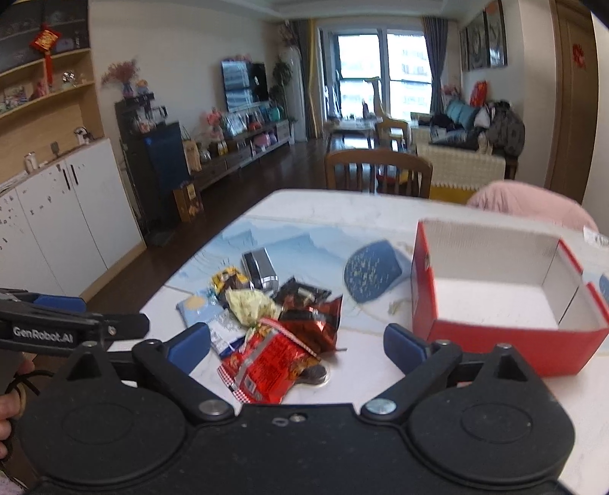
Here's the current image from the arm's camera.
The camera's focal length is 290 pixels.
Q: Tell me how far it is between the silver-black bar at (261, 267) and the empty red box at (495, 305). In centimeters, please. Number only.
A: 40.6
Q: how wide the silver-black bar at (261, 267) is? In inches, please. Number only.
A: 1.7
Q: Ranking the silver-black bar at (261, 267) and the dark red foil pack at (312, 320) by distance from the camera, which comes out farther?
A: silver-black bar
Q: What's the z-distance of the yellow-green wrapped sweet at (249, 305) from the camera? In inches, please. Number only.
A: 14.5
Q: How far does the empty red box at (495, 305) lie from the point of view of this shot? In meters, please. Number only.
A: 0.379
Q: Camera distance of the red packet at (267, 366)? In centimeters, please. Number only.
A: 30.7
